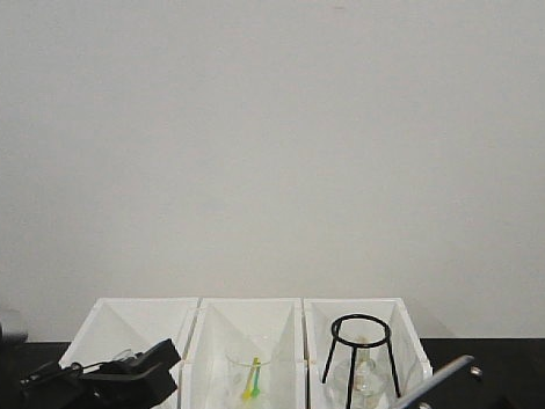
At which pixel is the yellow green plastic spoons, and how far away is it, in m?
(252, 389), 0.822 m
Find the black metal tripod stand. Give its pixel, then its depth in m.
(335, 327), 0.887 m
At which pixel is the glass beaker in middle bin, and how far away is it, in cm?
(241, 358), 90.2 cm
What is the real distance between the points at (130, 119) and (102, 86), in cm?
5.8
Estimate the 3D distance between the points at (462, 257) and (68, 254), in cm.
63.7
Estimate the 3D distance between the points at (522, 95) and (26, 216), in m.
0.777
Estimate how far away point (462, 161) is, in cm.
86.6
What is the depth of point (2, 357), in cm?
35.4
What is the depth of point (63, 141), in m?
0.853
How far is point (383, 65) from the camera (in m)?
0.808
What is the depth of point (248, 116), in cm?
83.3
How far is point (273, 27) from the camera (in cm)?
78.7
